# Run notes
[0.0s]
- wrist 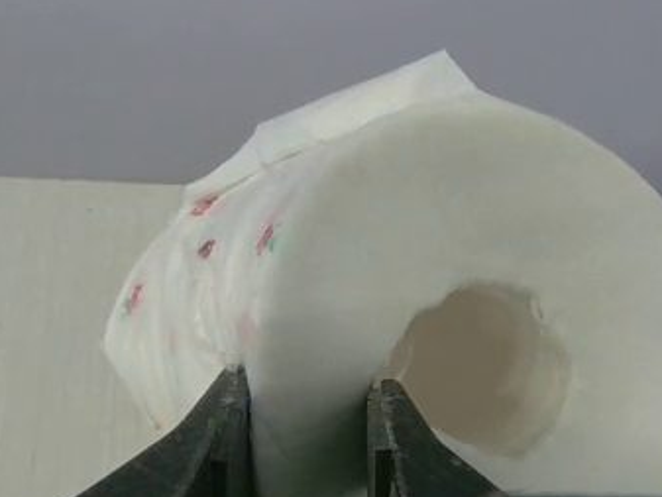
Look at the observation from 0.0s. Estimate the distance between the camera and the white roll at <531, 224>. 15.4 cm
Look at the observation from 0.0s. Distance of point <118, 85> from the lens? 35.0 cm
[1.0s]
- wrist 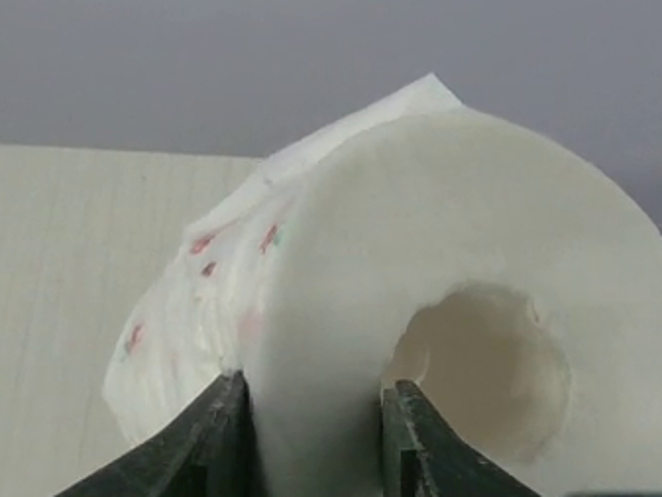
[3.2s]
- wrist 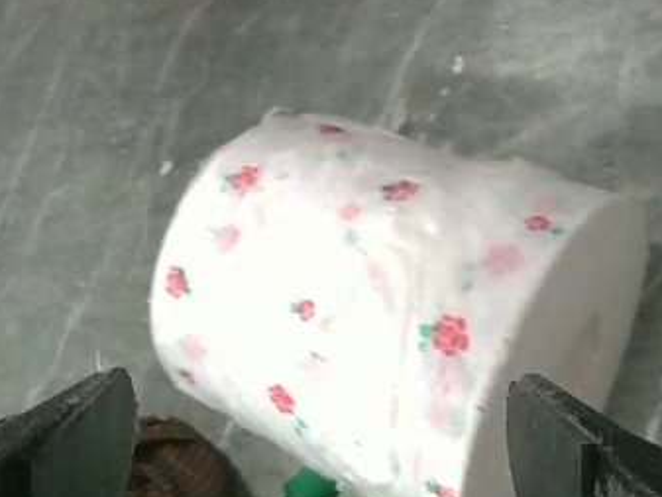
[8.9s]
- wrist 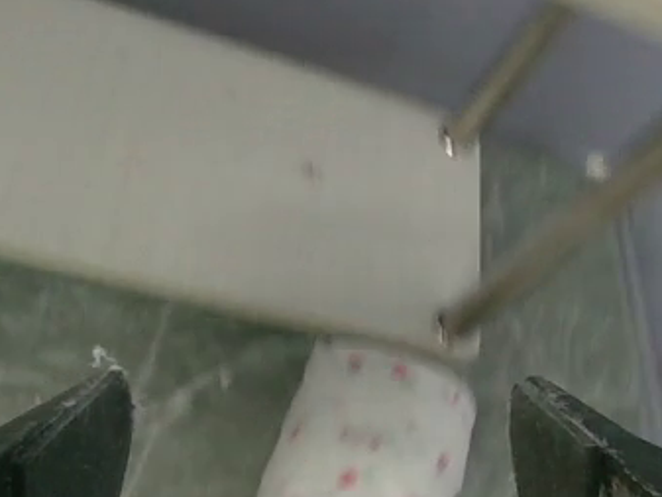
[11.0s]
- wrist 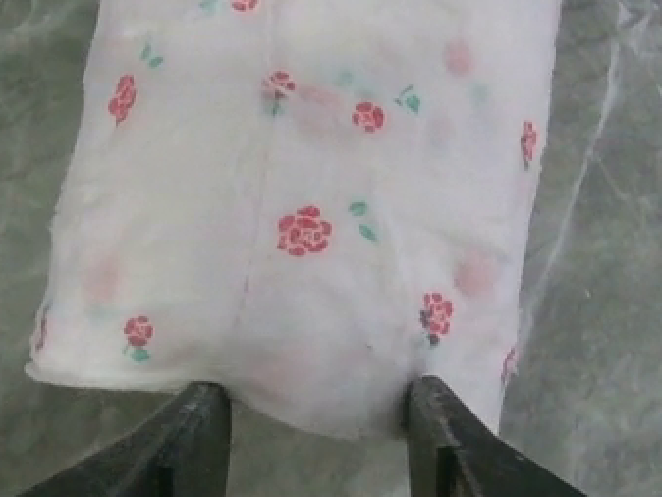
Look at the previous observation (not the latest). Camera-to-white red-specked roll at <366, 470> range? 41.0 cm
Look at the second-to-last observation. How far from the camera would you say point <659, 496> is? 8.2 cm
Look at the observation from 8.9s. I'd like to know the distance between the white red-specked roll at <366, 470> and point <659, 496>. 34.2 cm
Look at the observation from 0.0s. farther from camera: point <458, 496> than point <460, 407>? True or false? false
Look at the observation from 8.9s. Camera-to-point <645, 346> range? 64.6 cm
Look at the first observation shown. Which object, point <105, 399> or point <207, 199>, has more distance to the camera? point <105, 399>
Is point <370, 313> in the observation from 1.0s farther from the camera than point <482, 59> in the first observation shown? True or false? false
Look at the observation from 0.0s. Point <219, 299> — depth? 15.0 cm
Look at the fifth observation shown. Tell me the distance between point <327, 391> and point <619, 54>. 19.5 cm
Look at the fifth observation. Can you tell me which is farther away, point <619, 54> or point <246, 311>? point <619, 54>
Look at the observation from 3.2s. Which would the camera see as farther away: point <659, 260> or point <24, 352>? point <24, 352>
